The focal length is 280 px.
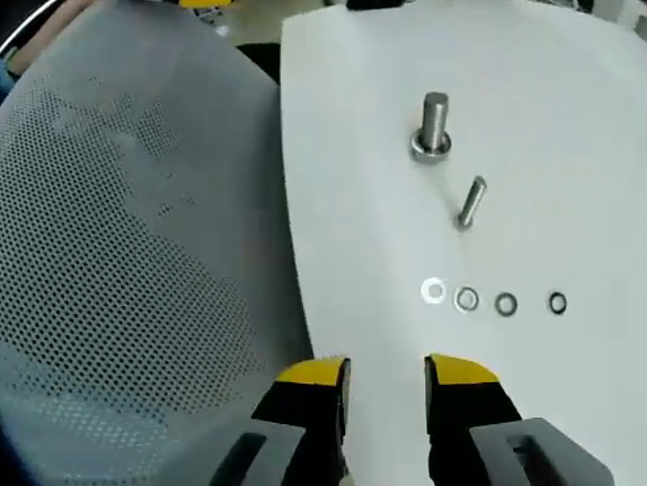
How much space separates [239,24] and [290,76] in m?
3.289

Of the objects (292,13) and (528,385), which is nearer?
(528,385)

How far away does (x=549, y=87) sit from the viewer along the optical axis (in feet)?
0.753

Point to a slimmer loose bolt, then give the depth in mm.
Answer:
[470,202], 169 mm

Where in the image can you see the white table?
(618, 156)

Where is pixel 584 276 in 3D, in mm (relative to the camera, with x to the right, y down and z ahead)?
(215, 31, 154)

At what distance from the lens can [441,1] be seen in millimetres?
363

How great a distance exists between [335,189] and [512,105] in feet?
0.743

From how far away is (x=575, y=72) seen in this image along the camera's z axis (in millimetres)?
229

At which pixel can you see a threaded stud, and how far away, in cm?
[432, 126], 19.2 cm

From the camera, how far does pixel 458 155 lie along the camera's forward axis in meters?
0.224

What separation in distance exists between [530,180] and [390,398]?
0.223 meters

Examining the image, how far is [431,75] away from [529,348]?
31.1cm

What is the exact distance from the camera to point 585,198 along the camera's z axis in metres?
0.174

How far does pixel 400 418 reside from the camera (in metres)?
0.162

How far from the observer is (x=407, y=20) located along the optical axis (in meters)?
0.343

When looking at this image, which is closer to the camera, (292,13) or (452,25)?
(452,25)

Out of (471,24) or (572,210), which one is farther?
(471,24)

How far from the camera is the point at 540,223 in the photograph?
0.597ft

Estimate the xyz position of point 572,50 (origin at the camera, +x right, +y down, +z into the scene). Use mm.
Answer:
(428, -356, 249)
